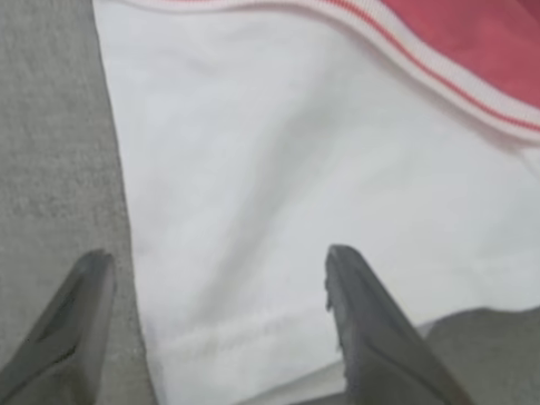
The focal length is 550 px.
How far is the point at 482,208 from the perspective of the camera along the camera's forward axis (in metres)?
0.152

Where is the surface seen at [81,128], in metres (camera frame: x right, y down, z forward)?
(-0.047, -0.019, 0.133)

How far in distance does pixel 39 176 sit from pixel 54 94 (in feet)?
0.078

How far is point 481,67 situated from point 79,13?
123mm

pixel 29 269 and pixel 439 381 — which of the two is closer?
pixel 439 381

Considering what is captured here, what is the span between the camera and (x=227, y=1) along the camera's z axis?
0.154m

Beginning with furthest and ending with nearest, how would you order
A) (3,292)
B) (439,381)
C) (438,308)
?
(438,308) > (3,292) > (439,381)

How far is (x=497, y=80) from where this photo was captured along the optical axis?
0.586 ft

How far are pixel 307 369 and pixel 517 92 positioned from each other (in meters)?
0.116

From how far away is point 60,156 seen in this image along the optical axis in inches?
5.01

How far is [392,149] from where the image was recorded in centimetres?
15.6

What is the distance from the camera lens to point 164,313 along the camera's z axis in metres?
0.117

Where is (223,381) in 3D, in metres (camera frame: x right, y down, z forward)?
(-0.010, 0.039, 0.116)

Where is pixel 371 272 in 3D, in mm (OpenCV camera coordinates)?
(17, 12, 95)

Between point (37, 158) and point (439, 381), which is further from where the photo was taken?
point (37, 158)

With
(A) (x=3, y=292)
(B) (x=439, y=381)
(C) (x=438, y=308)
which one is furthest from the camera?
(C) (x=438, y=308)

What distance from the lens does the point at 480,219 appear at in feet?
0.490

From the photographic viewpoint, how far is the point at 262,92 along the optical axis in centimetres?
14.3

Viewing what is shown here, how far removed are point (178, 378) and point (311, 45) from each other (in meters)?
0.094

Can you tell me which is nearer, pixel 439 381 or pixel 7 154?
pixel 439 381

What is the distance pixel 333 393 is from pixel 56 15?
0.122 meters

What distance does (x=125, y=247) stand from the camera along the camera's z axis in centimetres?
12.4

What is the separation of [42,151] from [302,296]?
0.231 feet
